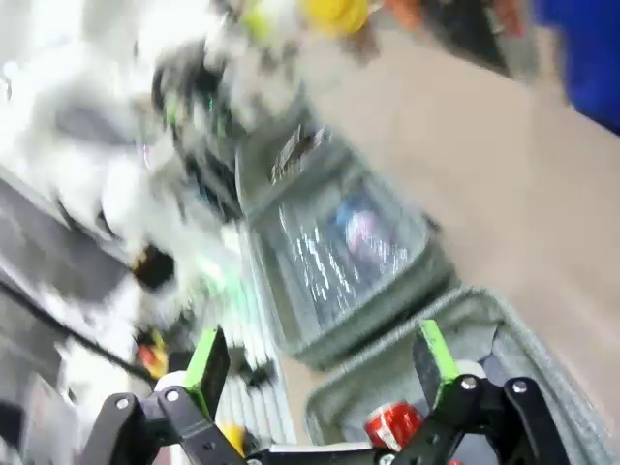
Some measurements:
How far do you reckon the spot at pixel (407, 91) is from the spot at pixel (225, 275)?
(A) 42.9in
(B) 25.7in
B
What's the depth of the spot at pixel (407, 91) in this frame?
(A) 219.5in
(B) 110.7in
(C) 55.9in
(D) 28.2in
D
what is distance of the spot at pixel (36, 430) to the camera
(A) 25.2in
(B) 41.6in
A
